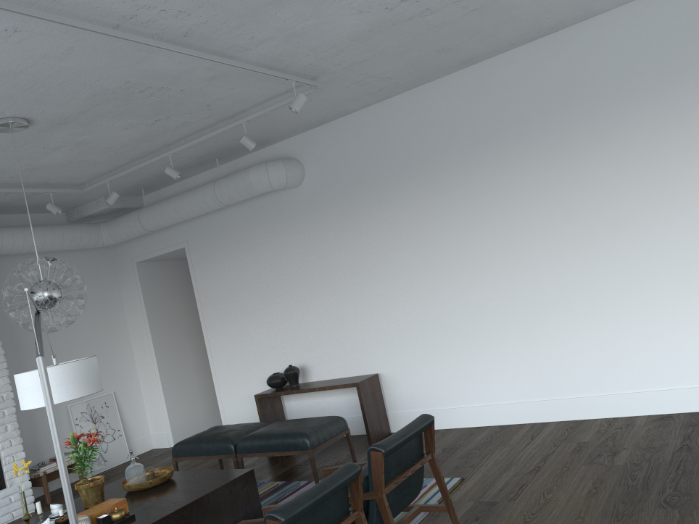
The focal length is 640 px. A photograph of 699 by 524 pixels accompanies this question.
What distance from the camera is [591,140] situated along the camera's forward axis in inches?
207

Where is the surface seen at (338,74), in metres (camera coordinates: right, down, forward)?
(-0.08, -1.51, 5.19)

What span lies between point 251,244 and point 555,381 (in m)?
3.59

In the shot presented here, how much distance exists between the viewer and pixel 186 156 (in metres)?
6.69

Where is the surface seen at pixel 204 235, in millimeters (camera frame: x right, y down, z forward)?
(-1724, -319, 7669)

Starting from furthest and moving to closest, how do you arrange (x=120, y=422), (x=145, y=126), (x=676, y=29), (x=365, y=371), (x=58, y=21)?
(x=120, y=422), (x=365, y=371), (x=145, y=126), (x=676, y=29), (x=58, y=21)

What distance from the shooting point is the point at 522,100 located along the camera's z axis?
5517 mm

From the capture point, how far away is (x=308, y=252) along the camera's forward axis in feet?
22.6

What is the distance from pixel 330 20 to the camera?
13.5ft

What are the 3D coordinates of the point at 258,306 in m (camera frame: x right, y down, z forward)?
(-1.04, 0.50, 7.32)

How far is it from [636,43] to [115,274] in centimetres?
669

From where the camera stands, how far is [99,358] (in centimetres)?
813

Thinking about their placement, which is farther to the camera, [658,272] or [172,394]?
[172,394]

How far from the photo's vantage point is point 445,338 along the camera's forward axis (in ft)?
20.0

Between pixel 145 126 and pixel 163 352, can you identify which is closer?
pixel 145 126

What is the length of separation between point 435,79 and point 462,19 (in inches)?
52.0

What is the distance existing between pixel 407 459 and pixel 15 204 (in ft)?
18.3

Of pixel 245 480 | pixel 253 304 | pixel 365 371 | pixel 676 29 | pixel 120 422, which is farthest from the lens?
pixel 120 422

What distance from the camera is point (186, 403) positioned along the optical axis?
8607 mm

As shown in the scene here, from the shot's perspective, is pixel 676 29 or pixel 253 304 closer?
pixel 676 29

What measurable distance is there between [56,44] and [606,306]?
174 inches

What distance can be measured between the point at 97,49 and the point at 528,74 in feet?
11.3

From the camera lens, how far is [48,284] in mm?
4436
